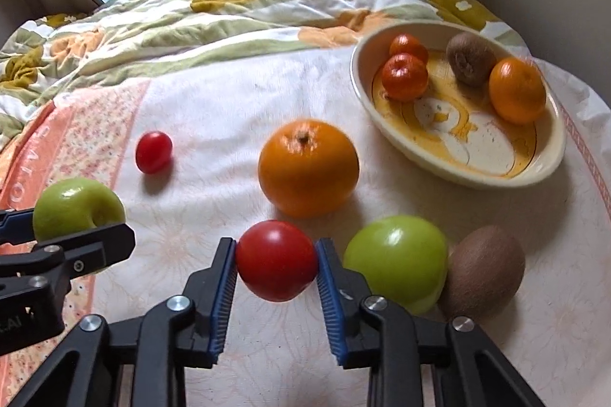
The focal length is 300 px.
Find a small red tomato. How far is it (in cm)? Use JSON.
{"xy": [277, 264], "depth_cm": 10.3}
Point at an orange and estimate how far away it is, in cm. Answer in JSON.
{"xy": [307, 164], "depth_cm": 15.7}
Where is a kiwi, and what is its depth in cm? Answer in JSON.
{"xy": [470, 57], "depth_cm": 20.0}
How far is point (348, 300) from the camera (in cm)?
8.1
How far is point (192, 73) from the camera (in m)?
0.305
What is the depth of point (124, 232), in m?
0.120
